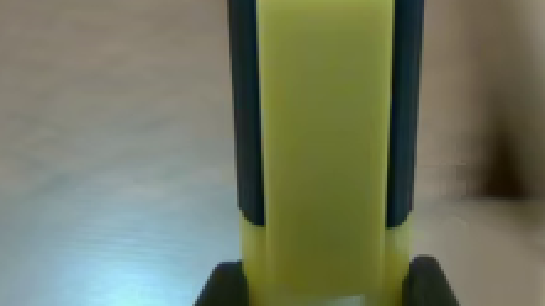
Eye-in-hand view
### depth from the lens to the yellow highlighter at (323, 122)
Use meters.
0.072

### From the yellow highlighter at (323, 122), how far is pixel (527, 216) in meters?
0.241

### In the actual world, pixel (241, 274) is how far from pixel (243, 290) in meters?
0.004

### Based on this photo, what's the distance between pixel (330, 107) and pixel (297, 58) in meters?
0.007

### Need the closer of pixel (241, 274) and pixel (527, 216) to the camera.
pixel (241, 274)

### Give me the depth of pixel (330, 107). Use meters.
0.071

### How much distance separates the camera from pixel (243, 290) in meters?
0.088

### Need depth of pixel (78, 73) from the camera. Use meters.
0.255

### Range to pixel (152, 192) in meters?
0.265

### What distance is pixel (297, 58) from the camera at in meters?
0.070

